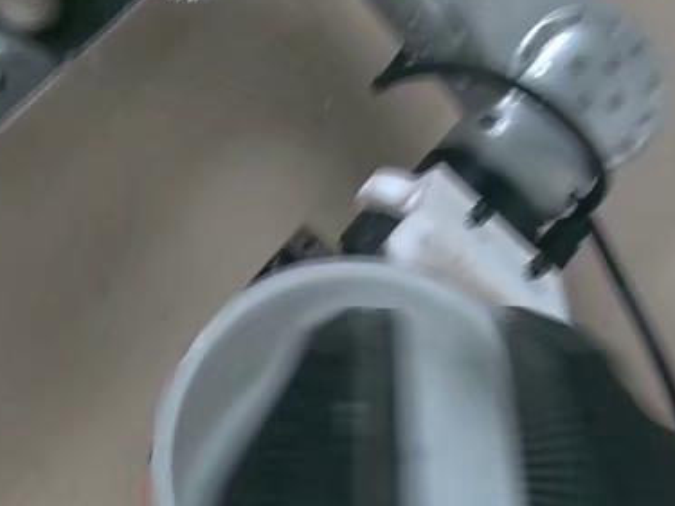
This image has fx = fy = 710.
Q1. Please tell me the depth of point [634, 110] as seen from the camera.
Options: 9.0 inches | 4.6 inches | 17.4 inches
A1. 9.0 inches

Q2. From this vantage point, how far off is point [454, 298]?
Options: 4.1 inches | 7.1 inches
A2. 4.1 inches

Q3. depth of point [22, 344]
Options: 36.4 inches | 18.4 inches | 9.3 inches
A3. 9.3 inches

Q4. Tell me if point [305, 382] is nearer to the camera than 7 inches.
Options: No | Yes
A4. Yes

